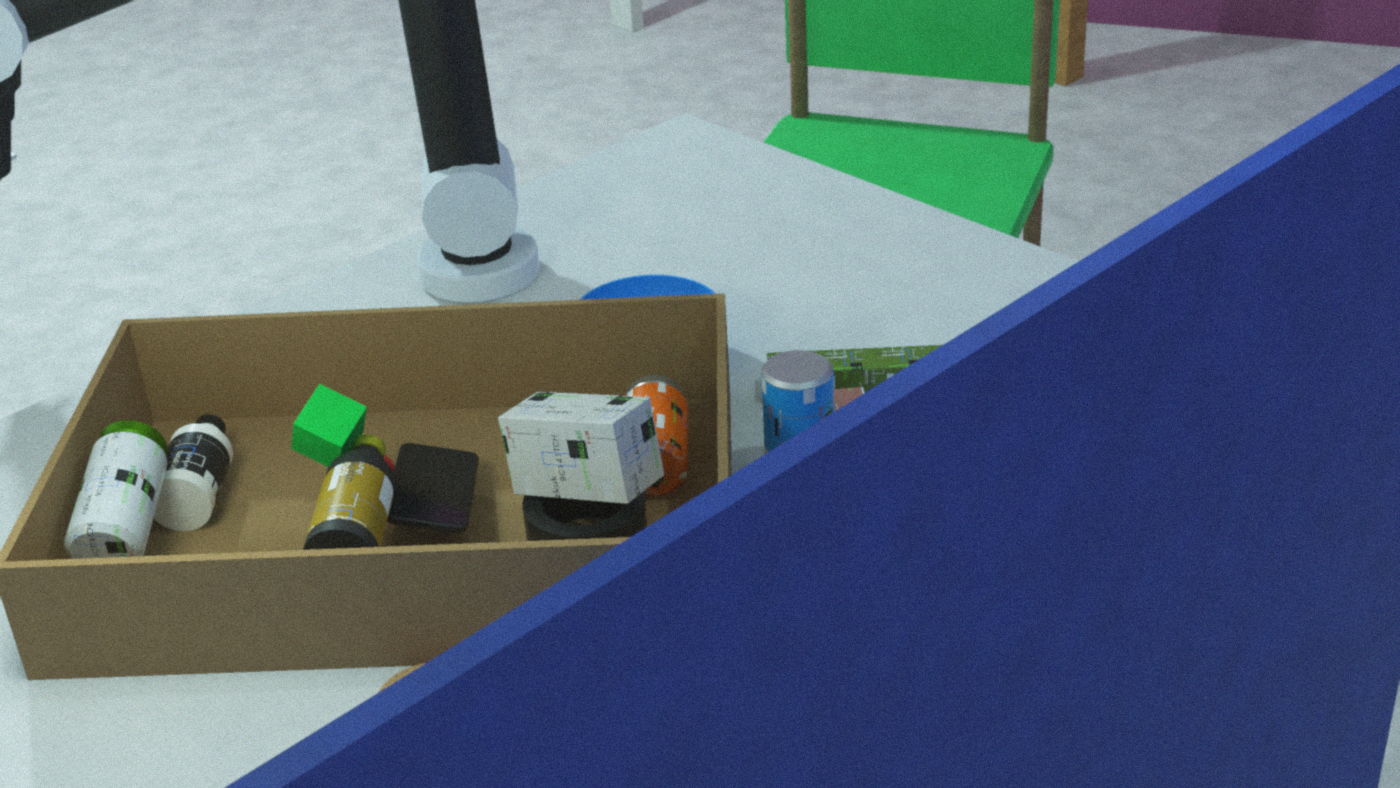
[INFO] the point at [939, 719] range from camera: 1.29 m.
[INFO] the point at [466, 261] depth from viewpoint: 2.07 m.
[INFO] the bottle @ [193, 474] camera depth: 1.70 m.
